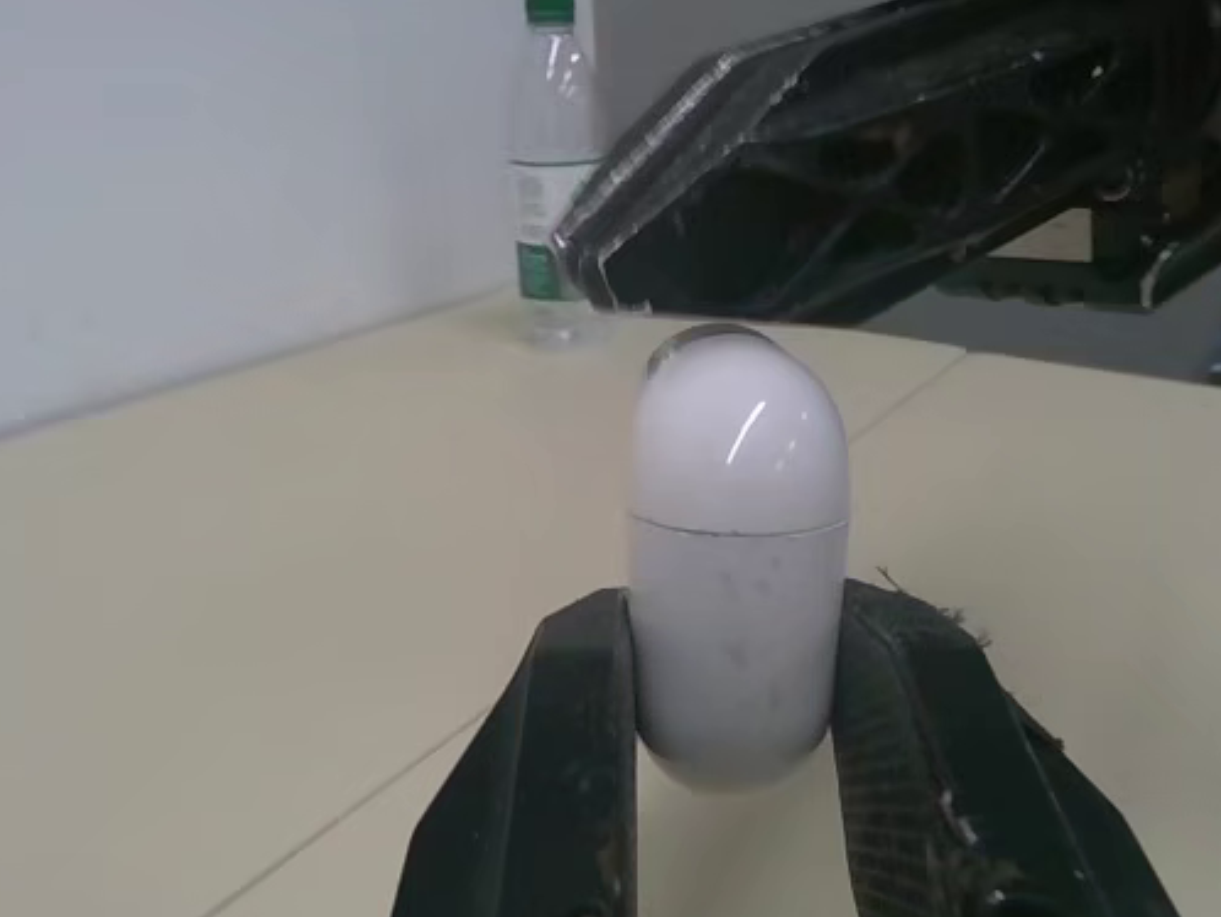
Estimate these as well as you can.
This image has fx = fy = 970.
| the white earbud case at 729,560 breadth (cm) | 1.9 |
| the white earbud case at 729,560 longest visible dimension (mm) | 42 |
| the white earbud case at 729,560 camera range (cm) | 8.1 |
